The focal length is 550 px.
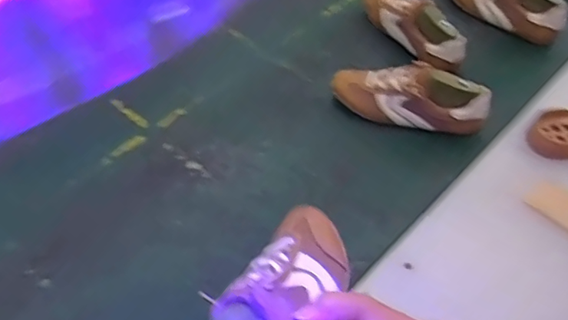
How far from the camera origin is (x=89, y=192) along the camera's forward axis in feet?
2.673

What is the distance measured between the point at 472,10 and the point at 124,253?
2.705ft

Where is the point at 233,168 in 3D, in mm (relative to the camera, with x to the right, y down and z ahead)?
(-80, 13, 868)

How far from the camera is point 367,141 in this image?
916mm

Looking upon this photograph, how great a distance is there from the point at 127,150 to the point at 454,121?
0.530m

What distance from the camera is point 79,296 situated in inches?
28.71

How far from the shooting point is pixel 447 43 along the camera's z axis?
3.200 ft

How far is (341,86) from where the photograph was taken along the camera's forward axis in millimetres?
945

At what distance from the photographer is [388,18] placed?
1.052 metres

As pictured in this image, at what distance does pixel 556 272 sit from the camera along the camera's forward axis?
2.203 ft

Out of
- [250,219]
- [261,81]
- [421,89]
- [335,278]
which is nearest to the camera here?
[335,278]

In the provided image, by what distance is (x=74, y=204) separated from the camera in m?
0.806

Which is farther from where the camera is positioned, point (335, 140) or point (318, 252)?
point (335, 140)

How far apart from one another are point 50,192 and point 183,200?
0.194 meters

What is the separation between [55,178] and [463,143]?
0.647 metres

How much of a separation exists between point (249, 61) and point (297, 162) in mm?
275

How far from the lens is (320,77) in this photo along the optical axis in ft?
3.308

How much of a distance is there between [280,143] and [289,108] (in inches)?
3.45

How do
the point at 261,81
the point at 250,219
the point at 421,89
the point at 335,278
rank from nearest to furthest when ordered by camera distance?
the point at 335,278
the point at 250,219
the point at 421,89
the point at 261,81

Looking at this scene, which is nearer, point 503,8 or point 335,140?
point 335,140

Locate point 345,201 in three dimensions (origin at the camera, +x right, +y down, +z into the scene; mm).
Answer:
(94, 63, 825)

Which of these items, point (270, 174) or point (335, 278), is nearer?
point (335, 278)

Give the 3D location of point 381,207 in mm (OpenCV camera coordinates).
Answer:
(149, 72, 826)
